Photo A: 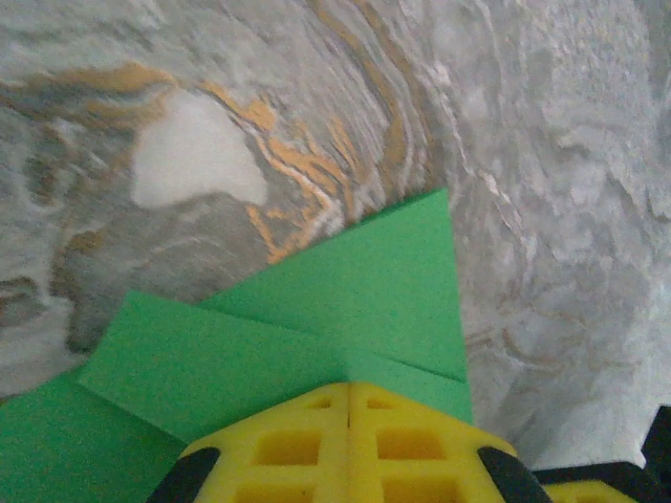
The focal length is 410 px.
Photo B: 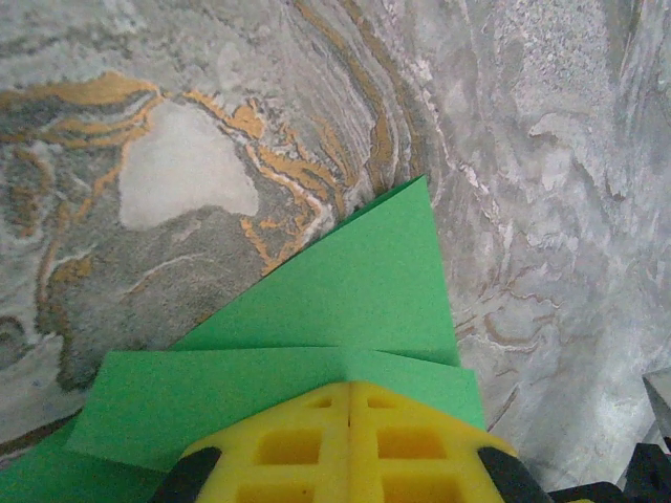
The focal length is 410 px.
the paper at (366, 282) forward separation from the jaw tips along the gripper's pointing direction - 0.6 cm
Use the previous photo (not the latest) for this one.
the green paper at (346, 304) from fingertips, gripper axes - Left by 0.0 cm, then up by 2.6 cm, then forward by 0.3 cm
